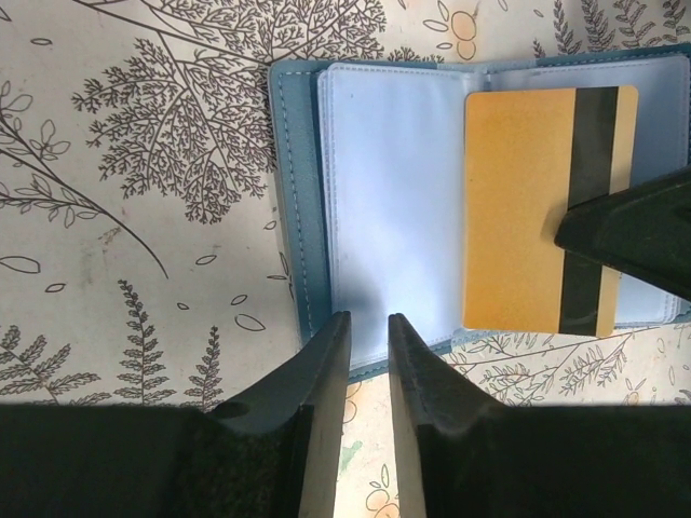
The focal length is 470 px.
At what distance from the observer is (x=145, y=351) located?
0.13m

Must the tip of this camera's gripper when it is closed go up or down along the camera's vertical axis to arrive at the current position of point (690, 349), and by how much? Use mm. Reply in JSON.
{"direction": "down", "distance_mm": 31}

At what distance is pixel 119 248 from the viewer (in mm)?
127

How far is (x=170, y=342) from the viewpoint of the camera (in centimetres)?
13.5

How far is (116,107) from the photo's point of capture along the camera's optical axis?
0.12 m

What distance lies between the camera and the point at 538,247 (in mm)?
158

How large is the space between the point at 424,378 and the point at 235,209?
0.08 metres

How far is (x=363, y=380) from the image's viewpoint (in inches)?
6.42

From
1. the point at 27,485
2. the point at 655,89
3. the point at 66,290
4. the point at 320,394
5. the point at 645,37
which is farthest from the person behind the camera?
the point at 645,37

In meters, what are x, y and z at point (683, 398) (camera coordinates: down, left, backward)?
(0.082, -0.198, -0.256)

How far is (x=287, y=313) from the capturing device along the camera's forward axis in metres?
0.15

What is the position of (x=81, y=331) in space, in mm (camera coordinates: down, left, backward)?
(19, 69, -126)

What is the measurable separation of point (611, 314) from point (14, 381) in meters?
0.18

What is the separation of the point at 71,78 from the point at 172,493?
0.12 metres

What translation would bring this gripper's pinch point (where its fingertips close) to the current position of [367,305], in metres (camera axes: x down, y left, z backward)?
(-0.005, 0.000, -0.003)

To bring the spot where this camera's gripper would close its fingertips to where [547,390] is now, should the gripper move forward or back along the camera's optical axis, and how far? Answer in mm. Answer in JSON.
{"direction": "forward", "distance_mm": 56}

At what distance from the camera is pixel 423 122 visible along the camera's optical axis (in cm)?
15.0

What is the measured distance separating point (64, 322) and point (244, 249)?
5.0cm

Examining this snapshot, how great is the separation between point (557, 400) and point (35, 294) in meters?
0.21

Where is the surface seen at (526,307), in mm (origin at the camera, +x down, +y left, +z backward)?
(17, -65, -163)

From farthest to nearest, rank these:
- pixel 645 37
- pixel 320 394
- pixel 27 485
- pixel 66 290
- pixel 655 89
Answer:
1. pixel 645 37
2. pixel 655 89
3. pixel 66 290
4. pixel 320 394
5. pixel 27 485

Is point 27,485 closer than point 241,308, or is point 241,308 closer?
point 27,485

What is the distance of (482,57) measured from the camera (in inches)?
6.52

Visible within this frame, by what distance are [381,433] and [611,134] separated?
0.426 ft

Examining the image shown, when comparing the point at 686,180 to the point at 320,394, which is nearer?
the point at 320,394

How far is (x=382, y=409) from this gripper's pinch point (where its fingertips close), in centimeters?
4.1

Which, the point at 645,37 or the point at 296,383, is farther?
the point at 645,37
